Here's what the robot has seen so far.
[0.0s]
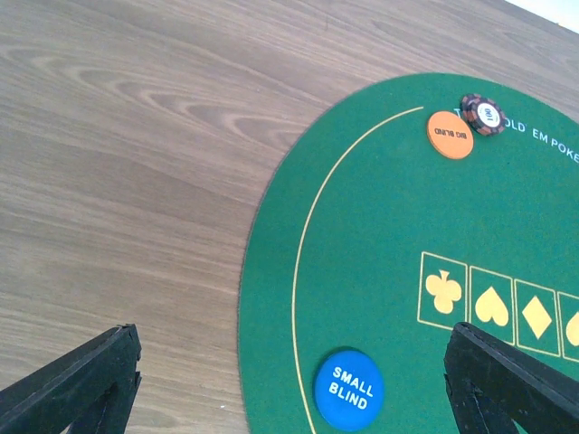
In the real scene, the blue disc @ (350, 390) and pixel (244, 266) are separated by 10.5 centimetres, point to point.
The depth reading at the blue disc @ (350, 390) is 22.8 centimetres.
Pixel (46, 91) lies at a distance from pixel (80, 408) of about 24.9 centimetres.
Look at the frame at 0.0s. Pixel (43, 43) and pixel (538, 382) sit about 33.1 centimetres from each other.
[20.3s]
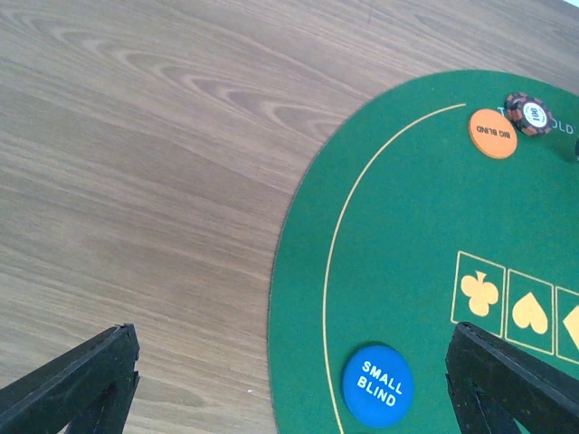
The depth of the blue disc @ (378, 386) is 22.2 centimetres.
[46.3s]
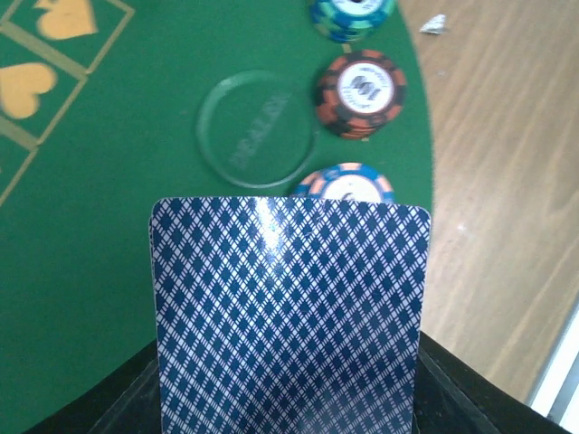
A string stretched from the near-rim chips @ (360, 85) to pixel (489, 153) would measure 8.3 centimetres.
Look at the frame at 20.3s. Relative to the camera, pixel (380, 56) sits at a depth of 31.8 centimetres.
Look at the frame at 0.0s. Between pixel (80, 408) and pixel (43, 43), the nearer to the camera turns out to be pixel (80, 408).
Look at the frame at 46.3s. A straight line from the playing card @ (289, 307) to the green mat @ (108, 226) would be 14.3 centimetres long.
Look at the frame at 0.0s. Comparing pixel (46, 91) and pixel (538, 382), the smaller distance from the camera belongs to pixel (538, 382).
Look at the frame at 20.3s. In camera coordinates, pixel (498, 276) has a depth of 27.3 centimetres.
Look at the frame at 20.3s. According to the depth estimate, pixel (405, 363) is 23.2 centimetres from the camera.
